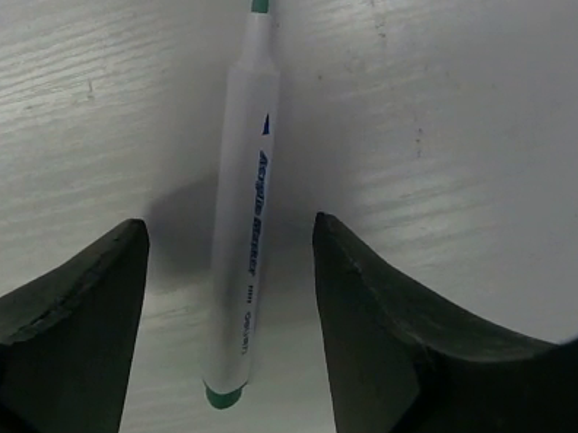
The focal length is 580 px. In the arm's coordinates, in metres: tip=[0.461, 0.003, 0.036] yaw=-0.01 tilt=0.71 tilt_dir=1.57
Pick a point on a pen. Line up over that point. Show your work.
Pen: at (248, 133)
Spot straight below the gripper: (229, 229)
Offset right in the picture ~ 0.006 m
Offset up in the picture ~ 0.025 m
Picture right, in the arm's axes = (cos(yaw), sin(yaw)) = (cos(-0.01), sin(-0.01)) = (1.000, -0.010)
Picture up, in the arm's axes = (-sin(yaw), cos(yaw)) = (0.010, 1.000)
Move = offset right * picture right + offset up * picture up = 0.006 * (1.000, -0.010) + 0.025 * (0.010, 1.000) = (0.006, 0.025) m
New position = tip + move = (0.461, 0.003) + (0.006, 0.025) = (0.467, 0.028) m
Length of the move = sqrt(0.006**2 + 0.025**2) = 0.026 m
Already lined up (within 0.02 m)? 0.026 >= 0.02, so no
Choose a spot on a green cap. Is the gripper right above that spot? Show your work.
Green cap: at (219, 400)
Spot straight below the gripper: (229, 229)
Offset right in the picture ~ -0.004 m
Offset up in the picture ~ -0.049 m
Picture right, in the arm's axes = (cos(yaw), sin(yaw)) = (cos(-0.01), sin(-0.01)) = (1.000, -0.010)
Picture up, in the arm's axes = (-sin(yaw), cos(yaw)) = (0.010, 1.000)
Move = offset right * picture right + offset up * picture up = -0.004 * (1.000, -0.010) + (-0.049) * (0.010, 1.000) = (-0.004, -0.049) m
New position = tip + move = (0.461, 0.003) + (-0.004, -0.049) = (0.457, -0.046) m
Length of the move = sqrt((-0.004)**2 + (-0.049)**2) = 0.049 m
Lined up (within 0.02 m)? 0.049 >= 0.02, so no
